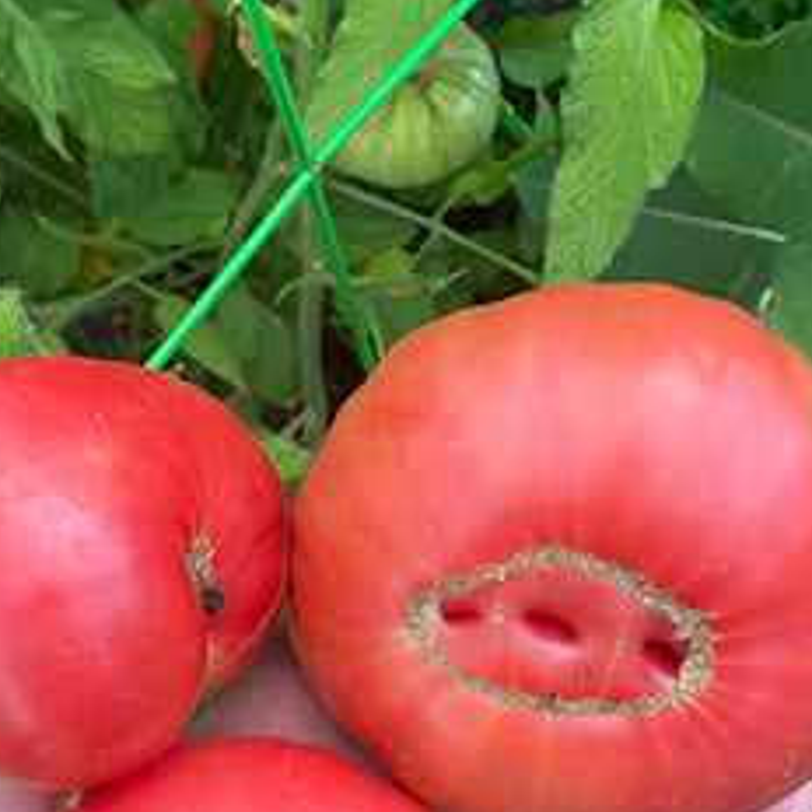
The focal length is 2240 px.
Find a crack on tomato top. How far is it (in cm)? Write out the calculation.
Pixel: (565, 635)
Opposite edges: (411, 614), (712, 656)
Size in the image = √((712 − 411)² + (656 − 614)²) = 304 px
Physical size ≈ 6.7 cm
Distance = focal length × physical size / size in the image = 2240 × 6.7 / 304 = 49.4 cm
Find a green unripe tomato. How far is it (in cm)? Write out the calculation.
Pixel: (428, 117)
Opposite edges: (362, 180), (491, 54)
Size in the image = √((491 − 362)² + (180 − 54)²) = 180 px
Physical size ≈ 5.2 cm
Distance = focal length × physical size / size in the image = 2240 × 5.2 / 180 = 64.7 cm
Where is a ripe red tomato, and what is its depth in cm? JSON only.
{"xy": [593, 568], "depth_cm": 49.2}
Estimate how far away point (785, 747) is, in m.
0.498
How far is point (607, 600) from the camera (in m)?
0.493
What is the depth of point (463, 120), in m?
0.646
